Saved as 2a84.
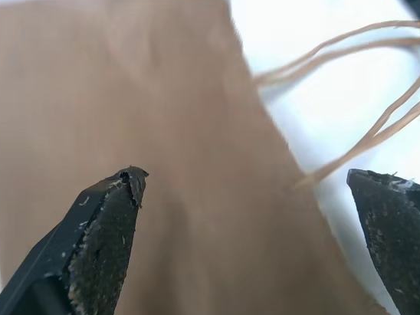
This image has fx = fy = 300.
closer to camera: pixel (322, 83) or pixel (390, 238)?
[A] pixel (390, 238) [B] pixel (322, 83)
A
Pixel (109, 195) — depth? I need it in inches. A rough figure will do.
3 inches
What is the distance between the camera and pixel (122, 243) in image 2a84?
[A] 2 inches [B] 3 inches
B
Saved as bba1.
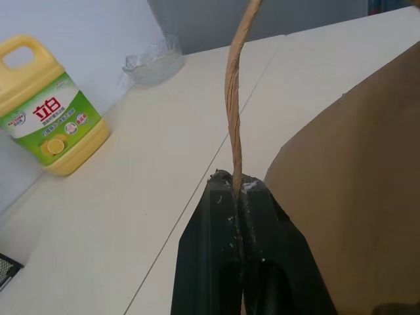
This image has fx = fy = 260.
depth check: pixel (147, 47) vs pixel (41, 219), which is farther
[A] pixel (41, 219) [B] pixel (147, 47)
B
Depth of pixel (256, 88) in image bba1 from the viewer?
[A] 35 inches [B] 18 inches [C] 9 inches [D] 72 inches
B
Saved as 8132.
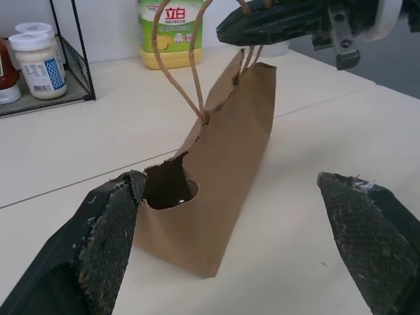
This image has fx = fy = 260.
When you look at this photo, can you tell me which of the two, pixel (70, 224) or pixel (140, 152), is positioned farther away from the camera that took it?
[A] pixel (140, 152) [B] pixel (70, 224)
A
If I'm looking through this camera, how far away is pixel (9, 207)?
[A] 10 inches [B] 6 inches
A
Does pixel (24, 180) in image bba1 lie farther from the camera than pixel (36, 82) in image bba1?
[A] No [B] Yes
B
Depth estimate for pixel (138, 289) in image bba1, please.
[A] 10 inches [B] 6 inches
A
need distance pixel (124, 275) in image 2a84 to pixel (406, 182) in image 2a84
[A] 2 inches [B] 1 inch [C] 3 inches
C
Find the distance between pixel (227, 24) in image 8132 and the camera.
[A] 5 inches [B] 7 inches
B
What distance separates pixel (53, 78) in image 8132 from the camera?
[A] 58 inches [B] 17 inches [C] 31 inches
B
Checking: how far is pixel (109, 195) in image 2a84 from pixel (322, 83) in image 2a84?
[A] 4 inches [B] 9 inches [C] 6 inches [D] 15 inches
C
